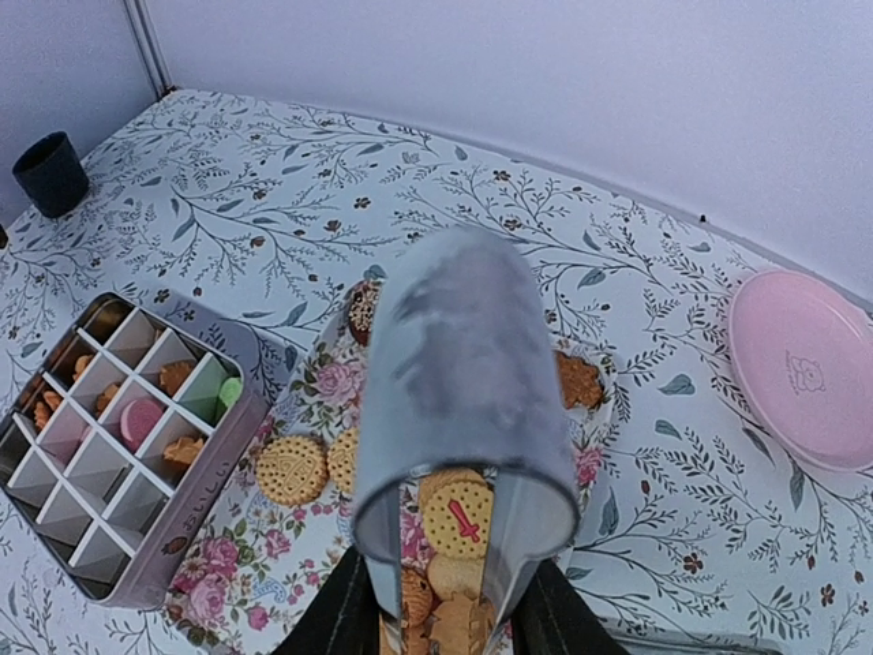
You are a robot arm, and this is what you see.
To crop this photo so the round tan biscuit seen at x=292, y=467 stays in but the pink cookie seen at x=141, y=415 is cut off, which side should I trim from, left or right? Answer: Left
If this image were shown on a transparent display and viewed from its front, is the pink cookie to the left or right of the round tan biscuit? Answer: Left
